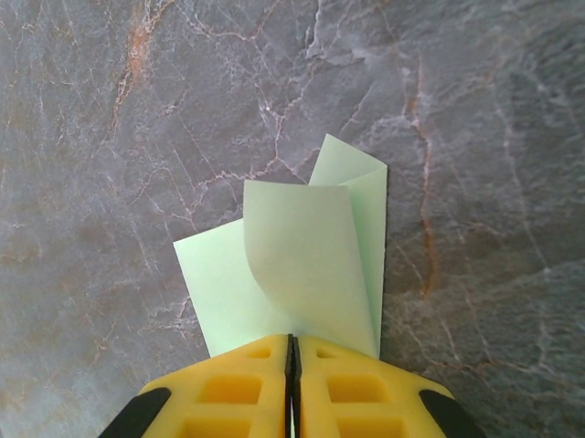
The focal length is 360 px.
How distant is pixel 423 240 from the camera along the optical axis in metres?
0.066

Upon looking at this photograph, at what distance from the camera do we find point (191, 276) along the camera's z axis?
4.53 inches

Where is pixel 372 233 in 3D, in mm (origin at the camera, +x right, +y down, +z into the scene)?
(15, 3, 72)

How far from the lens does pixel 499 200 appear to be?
0.057 meters

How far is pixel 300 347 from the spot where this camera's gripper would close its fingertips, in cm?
1.3

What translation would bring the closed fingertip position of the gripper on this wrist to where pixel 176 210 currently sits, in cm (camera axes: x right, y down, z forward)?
(-3.8, -3.7, 1.8)

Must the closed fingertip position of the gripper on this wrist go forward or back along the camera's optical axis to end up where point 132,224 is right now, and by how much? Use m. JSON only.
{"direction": "forward", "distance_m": 0.037}

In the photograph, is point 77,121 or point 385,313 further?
point 77,121

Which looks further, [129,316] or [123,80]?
[129,316]

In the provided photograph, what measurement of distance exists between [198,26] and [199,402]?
3.29 inches

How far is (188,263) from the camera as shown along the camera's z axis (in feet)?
0.374

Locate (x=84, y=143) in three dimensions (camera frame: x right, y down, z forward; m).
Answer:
(-0.083, -0.028, 0.139)

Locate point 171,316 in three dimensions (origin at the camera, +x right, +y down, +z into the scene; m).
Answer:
(-0.045, 0.037, 0.130)

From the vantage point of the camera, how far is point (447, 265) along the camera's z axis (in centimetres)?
6.5

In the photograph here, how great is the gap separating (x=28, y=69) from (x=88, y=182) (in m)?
0.059

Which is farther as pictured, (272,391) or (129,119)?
(129,119)

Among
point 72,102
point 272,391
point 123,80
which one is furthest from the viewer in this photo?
point 72,102

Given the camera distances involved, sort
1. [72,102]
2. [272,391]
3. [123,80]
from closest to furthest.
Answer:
1. [272,391]
2. [123,80]
3. [72,102]

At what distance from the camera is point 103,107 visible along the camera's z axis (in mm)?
123

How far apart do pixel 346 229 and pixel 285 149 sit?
0.023 meters

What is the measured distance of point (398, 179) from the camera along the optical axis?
2.61 inches

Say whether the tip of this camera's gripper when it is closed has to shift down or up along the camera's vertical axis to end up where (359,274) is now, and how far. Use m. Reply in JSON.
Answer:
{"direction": "up", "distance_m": 0.023}

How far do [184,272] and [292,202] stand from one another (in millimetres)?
54

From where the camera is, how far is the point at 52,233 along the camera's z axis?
184mm

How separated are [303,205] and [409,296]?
1.16 inches

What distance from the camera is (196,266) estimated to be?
11.2 centimetres
